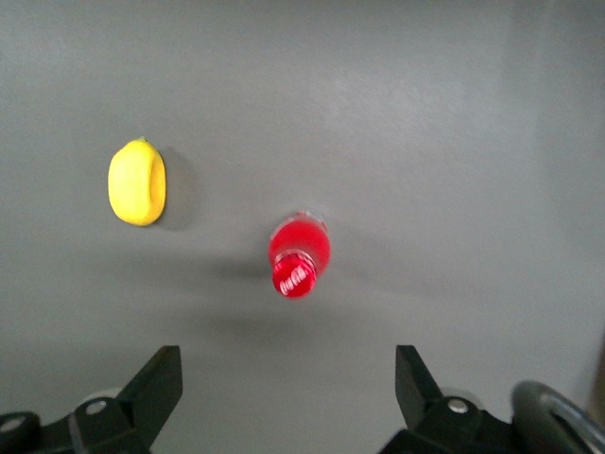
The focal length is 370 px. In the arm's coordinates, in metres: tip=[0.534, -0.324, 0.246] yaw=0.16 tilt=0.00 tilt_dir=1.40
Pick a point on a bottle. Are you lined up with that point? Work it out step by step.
Bottle: pixel (303, 267)
Where the gripper would land: (291, 302)
Gap right in the picture ≈ 0.008 m
Gap up in the picture ≈ 0.020 m
Picture right, in the arm's axes = (cos(yaw), sin(yaw)) = (cos(0.16), sin(0.16)) = (0.987, 0.159)
Picture up, in the arm's axes = (-sin(yaw), cos(yaw)) = (-0.159, 0.987)
Move = gap right × picture right + gap up × picture up = 0.008 × (0.987, 0.159) + 0.020 × (-0.159, 0.987) = (0.005, 0.021) m
Goal = tip + move = (0.534, -0.324) + (0.005, 0.021) = (0.539, -0.303) m
Length of the move = √(0.005² + 0.021²) = 0.022 m
Lined up (within 0.02 m)? 0.022 ≥ 0.02, so no
